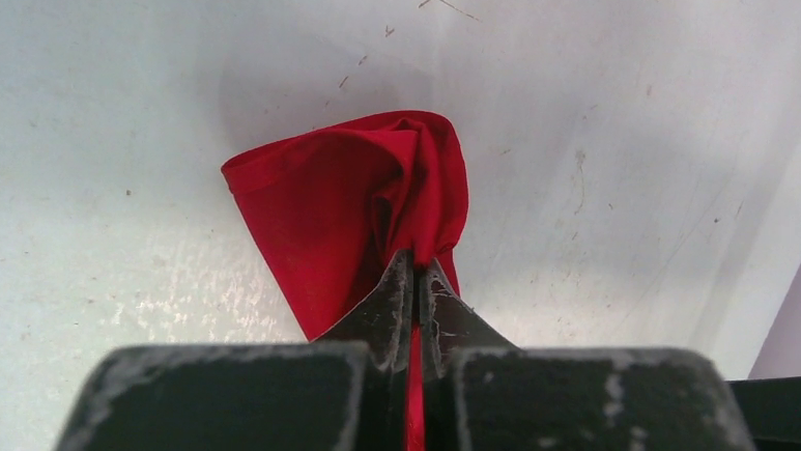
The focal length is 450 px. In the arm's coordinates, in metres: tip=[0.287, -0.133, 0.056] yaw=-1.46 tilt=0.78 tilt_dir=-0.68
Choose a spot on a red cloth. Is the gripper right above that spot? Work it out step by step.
Red cloth: at (349, 192)
Where the gripper would land: (382, 240)
Offset right in the image ≈ -0.009 m
Offset up in the image ≈ 0.019 m
Image right, in the arm's axes = (cos(yaw), sin(yaw)) = (cos(-1.46), sin(-1.46)) = (0.111, -0.994)
Image up, in the arm's axes = (-sin(yaw), cos(yaw)) = (0.994, 0.111)
Move = offset right × image right + offset up × image up = -0.009 × (0.111, -0.994) + 0.019 × (0.994, 0.111) = (0.018, 0.011) m
New position = tip + move = (0.287, -0.133) + (0.018, 0.011) = (0.305, -0.122) m
Distance to move = √(0.018² + 0.011²) = 0.021 m
Lined up (within 0.02 m)? 0.021 ≥ 0.02, so no
